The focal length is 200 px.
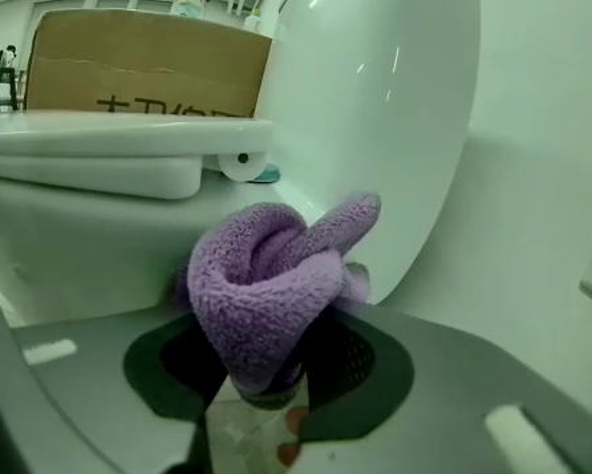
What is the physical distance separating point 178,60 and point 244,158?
1.358 feet

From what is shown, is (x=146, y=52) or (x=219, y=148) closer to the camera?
(x=219, y=148)

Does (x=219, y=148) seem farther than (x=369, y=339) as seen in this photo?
Yes

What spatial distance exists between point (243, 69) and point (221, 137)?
1.318 feet

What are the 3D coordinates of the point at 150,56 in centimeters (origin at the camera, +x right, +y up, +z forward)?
(-29.6, 36.0, 23.8)

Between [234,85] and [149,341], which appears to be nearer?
[149,341]

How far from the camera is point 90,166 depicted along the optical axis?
2.62 inches

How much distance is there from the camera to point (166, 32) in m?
0.220

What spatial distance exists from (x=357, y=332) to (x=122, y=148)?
0.128 meters

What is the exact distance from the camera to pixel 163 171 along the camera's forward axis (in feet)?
0.271

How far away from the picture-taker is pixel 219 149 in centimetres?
8.9

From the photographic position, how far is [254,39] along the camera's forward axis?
29.6cm

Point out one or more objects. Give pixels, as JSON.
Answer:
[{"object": "purple cloth", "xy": [268, 283]}]

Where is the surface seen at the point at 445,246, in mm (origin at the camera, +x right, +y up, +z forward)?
(228, -23, 280)

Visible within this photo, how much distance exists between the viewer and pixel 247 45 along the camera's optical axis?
30.1 centimetres

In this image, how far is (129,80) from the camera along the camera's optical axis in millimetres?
247

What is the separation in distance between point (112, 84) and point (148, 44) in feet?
0.385

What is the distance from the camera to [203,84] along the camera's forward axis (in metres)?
0.317
